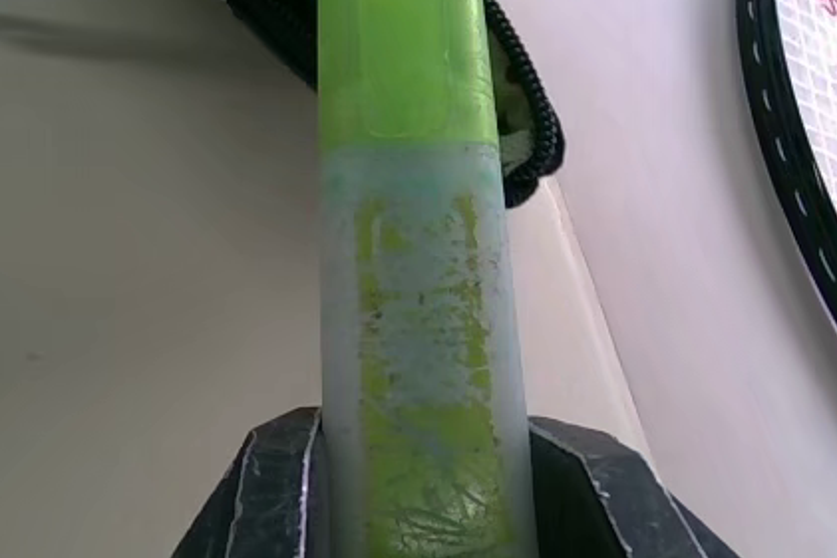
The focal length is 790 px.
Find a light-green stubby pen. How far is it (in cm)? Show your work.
Pixel: (410, 273)
Endpoints: (322, 393), (521, 388)
Size in pixels = √((521 - 322)² + (393 - 388)²) = 199 px
Physical size ≈ 2.2 cm
Depth = focal length · physical size / size in pixels = 790 · 2.2 / 199 = 8.7 cm
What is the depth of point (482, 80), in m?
0.100
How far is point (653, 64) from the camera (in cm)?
34.4
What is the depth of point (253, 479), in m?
0.074
